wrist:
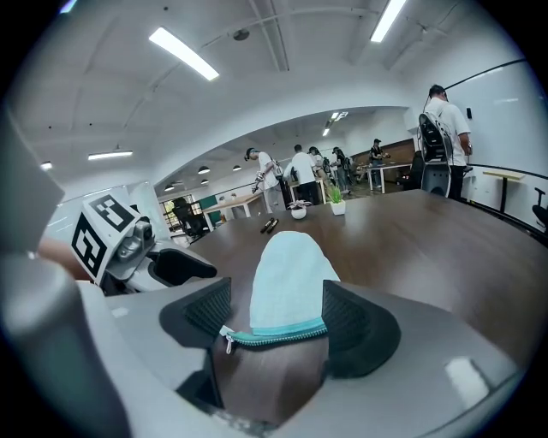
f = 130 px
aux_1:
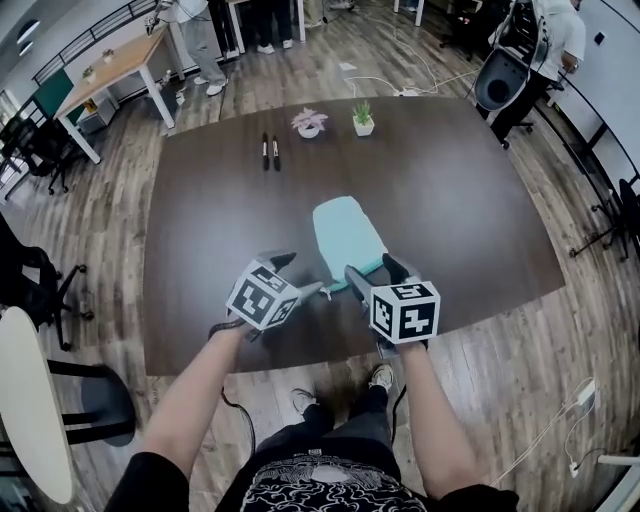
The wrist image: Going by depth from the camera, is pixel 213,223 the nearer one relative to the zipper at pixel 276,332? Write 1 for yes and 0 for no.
0
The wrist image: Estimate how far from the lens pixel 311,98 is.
Pixel 311,98 has a depth from the camera of 205.1 cm.
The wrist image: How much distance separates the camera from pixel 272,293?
The z-distance from the camera to pixel 272,293 is 17.6 cm.
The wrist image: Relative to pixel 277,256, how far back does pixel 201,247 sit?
From the viewpoint, pixel 201,247 is farther than pixel 277,256 by approximately 28.3 cm.
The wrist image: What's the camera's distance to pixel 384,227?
Relative to the camera, pixel 384,227 sits at a depth of 29.6 cm.
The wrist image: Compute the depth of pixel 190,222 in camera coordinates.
Pixel 190,222 sits 251.4 cm from the camera.
